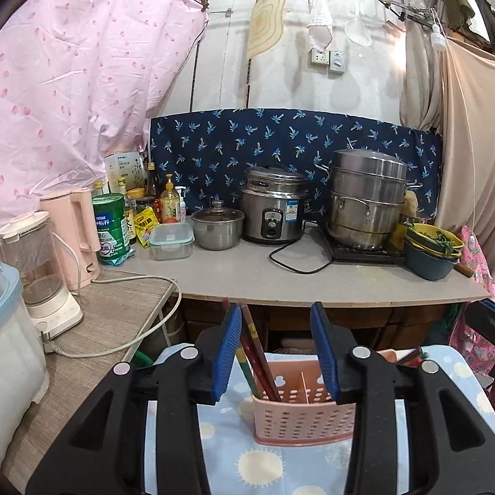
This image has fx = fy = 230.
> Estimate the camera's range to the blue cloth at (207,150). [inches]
The depth is 38.6 inches.
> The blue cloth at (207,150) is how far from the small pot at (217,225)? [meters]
About 0.457 meters.
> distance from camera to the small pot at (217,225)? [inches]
It's 29.6 inches away.
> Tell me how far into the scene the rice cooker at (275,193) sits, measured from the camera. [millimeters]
It's about 776 millimeters away.
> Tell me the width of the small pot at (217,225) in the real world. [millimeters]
I'd estimate 171 millimeters.
